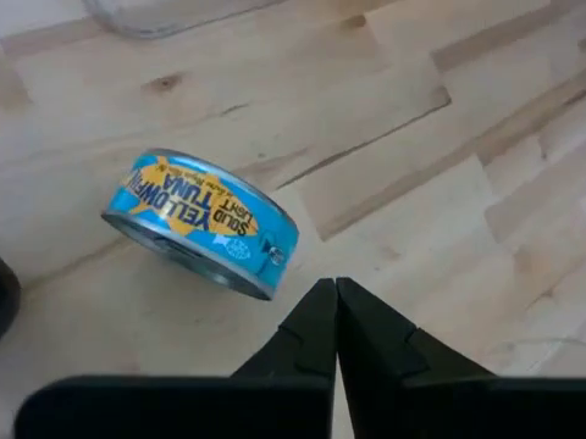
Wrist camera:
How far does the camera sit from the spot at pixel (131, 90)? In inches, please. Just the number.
8.8
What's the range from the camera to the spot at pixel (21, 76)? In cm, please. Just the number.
20.5
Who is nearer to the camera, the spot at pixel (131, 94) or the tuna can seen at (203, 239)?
tuna can seen at (203, 239)
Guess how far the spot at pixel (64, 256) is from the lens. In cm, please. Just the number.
20.3
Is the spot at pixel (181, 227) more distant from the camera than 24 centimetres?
no
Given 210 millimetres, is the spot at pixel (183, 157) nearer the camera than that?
yes
